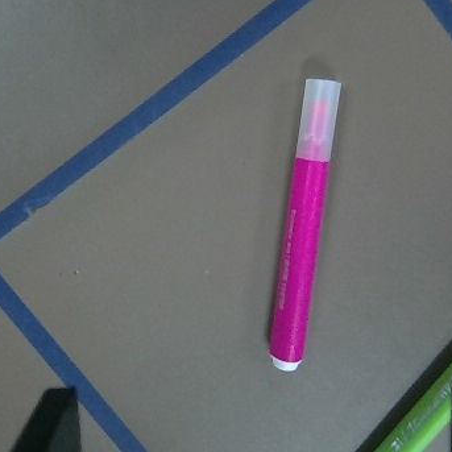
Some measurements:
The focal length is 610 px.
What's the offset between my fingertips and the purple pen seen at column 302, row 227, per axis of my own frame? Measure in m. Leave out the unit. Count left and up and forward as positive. (-0.024, 0.026, 0.102)
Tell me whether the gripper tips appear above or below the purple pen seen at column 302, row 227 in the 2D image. below
